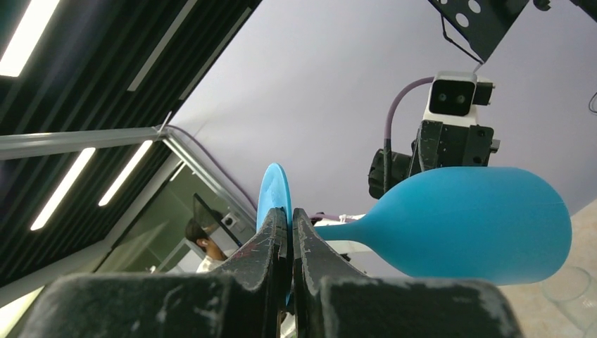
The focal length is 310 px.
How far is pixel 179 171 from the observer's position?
3.741 meters

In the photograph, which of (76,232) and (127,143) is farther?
(76,232)

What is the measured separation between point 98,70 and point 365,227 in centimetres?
239.7

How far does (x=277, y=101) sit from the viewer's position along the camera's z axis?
0.845 m

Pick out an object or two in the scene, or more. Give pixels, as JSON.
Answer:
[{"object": "wine glass", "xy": [569, 290]}]

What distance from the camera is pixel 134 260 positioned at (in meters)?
4.092

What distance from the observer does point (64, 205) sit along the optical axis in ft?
9.453

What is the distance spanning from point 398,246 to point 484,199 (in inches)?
2.15

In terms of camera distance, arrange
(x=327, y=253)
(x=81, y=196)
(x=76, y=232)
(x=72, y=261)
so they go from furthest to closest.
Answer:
1. (x=72, y=261)
2. (x=76, y=232)
3. (x=81, y=196)
4. (x=327, y=253)

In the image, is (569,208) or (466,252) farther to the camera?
(569,208)

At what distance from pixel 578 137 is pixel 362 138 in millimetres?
501

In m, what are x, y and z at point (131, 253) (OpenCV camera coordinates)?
(-2.265, 1.120, 4.087)

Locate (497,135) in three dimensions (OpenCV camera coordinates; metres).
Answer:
(0.492, -0.088, 0.747)

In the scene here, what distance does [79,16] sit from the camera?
167.0 cm

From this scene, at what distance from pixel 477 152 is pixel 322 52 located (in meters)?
0.598

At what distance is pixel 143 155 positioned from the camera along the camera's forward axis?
333.2 centimetres

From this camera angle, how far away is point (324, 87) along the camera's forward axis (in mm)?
811

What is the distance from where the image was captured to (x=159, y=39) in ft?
7.300
